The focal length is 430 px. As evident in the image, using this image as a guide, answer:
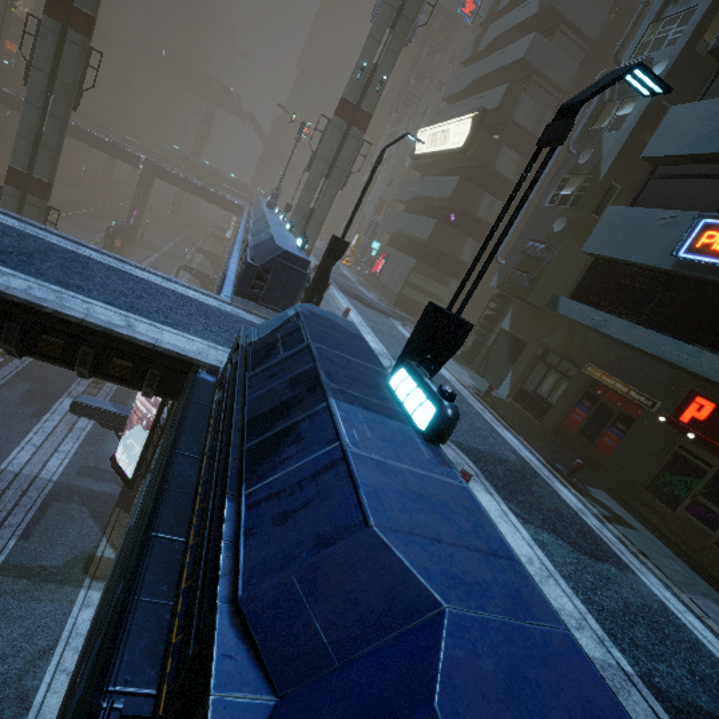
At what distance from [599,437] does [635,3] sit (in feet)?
94.5

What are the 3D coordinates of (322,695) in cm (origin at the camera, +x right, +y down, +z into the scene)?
(-18, 163, 206)

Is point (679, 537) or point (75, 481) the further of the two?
point (75, 481)

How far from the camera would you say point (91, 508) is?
1839 cm

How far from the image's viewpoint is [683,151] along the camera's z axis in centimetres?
1186

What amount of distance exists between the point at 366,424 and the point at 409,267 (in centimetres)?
2773

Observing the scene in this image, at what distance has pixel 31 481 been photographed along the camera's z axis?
18135mm

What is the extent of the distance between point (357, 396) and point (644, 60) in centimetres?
1929

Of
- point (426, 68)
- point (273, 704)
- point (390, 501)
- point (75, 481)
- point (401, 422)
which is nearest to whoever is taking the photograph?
point (273, 704)

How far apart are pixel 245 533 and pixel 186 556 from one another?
5.32 feet

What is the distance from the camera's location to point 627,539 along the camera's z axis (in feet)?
34.0

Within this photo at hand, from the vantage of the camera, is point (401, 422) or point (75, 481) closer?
point (401, 422)

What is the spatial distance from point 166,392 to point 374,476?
7.85 metres

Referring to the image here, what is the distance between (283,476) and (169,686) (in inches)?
64.1

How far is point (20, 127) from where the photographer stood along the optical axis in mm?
22931

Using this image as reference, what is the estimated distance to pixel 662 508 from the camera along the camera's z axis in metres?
12.4

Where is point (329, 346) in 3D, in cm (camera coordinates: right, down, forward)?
(-41, -17, 563)

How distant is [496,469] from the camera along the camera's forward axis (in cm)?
1048

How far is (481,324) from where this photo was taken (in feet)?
73.3

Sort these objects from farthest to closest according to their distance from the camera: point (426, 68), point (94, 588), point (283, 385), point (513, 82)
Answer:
1. point (426, 68)
2. point (513, 82)
3. point (94, 588)
4. point (283, 385)

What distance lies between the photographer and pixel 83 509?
59.5 ft

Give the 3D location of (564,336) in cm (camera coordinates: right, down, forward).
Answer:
(805, -92, 1719)
